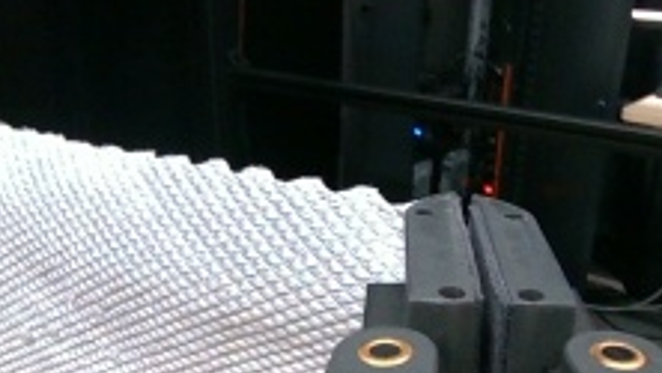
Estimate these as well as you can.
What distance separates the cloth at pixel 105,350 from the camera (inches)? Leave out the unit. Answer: 7.0
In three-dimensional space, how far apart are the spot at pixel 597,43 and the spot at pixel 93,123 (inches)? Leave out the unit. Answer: 43.1
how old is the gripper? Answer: can't tell from a photo
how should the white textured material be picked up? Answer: gently pinch it by an edge
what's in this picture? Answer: a dark grey robot gripper next to a white, textured sheet that looks like fabric, with a dark background and a couple of small lights.
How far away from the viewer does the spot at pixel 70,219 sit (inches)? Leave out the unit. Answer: 7.0
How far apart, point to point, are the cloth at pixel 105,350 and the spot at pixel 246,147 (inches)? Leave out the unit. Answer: 53.2
